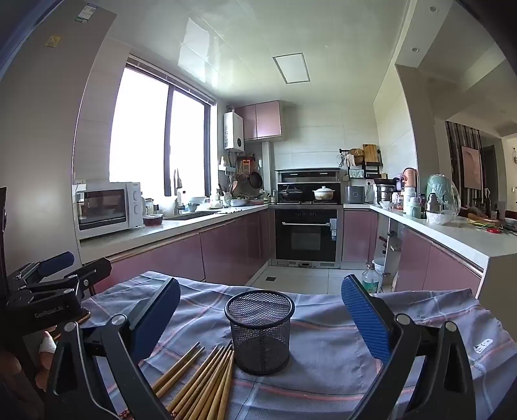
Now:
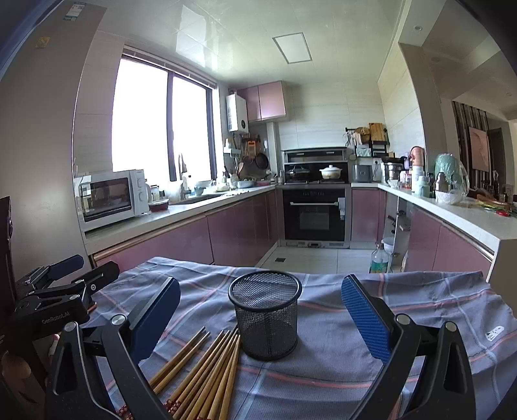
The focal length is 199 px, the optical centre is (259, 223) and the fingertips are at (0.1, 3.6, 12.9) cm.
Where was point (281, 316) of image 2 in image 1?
[275, 333]
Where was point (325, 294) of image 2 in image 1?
[317, 313]
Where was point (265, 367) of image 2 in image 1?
[258, 381]
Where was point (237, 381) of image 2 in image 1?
[232, 394]
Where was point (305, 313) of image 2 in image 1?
[297, 331]
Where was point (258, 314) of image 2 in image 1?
[253, 331]
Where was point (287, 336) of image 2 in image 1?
[279, 352]
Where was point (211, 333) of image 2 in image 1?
[205, 348]
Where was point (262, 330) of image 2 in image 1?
[256, 346]
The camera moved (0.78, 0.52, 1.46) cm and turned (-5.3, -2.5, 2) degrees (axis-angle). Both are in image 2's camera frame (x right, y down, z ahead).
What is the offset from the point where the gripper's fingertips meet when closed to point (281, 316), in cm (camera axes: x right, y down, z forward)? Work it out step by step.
Same point in image 1: (275, 333)
Lens distortion: too large to triangulate
Depth by eye ≈ 20.4 cm
Right of the camera ≈ 2.5 cm
Down from the camera ≈ 10.4 cm
Offset = (right, down, depth) - fingertips = (2.5, 10.4, 20.4) - (0.1, 3.6, 12.9) = (2.4, 6.8, 7.5) cm
Between the fingers? no
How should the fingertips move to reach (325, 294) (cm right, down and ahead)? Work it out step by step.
Same point in image 1: (317, 313)
Lens distortion: too large to triangulate
Depth by eye ≈ 33.0 cm
Right of the camera ≈ 12.0 cm
Down from the camera ≈ 12.8 cm
Offset = (right, down, depth) - fingertips = (12.0, 12.8, 33.0) - (0.1, 3.6, 12.9) = (11.9, 9.2, 20.1) cm
Between the fingers? no
